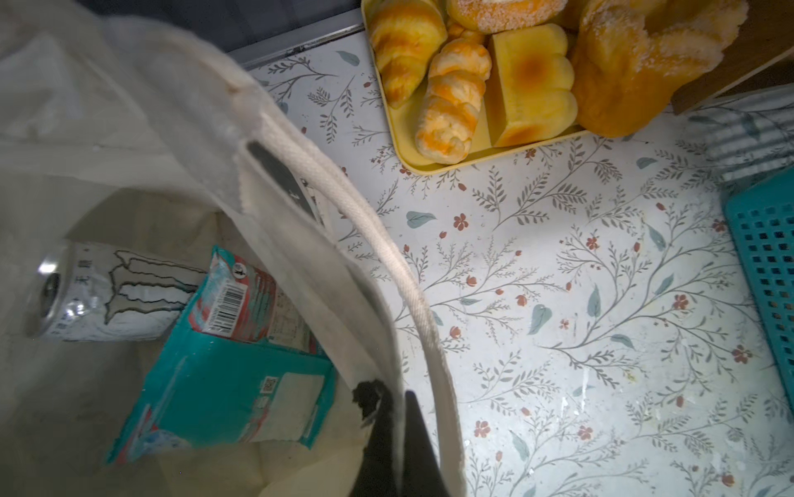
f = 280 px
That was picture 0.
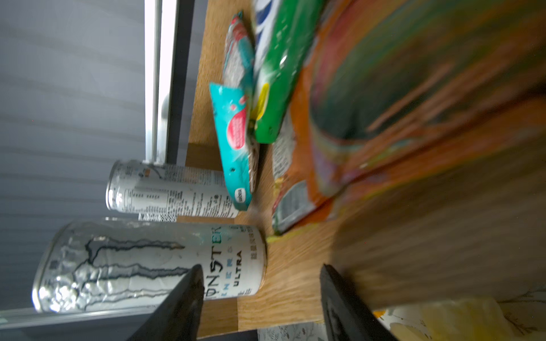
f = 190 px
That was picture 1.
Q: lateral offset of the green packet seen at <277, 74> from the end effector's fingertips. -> 1.0 cm to the right.
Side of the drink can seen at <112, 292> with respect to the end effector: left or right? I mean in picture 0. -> Left.
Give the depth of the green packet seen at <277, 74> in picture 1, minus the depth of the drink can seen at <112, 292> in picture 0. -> -5.4 cm.
